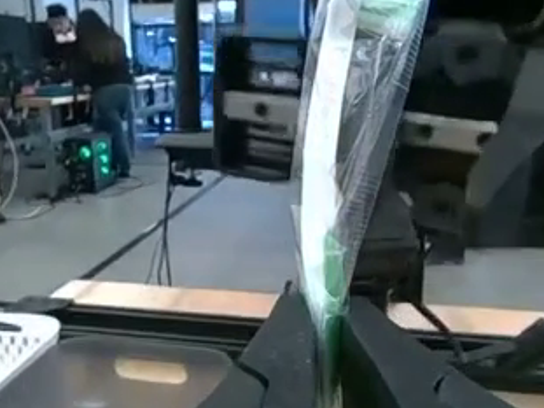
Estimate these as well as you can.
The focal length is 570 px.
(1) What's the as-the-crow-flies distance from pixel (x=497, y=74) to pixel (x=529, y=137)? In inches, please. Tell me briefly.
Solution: Looks like 1.1 inches.
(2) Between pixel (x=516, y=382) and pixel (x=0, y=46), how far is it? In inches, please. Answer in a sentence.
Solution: I'd say 181.6 inches.
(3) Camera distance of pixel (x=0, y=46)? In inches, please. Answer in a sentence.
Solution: It's 168.4 inches away.
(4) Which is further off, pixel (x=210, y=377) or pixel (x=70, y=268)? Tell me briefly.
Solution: pixel (x=70, y=268)
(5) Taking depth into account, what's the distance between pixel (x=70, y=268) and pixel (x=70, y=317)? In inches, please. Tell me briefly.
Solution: Approximately 103.7 inches.
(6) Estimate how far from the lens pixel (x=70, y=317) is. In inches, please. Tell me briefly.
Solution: Roughly 24.1 inches from the viewpoint.
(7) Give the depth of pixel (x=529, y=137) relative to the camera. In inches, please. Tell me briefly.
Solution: Depth: 6.5 inches.
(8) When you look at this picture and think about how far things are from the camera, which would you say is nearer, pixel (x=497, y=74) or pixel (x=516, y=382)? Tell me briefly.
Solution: Pixel (x=497, y=74), I think.
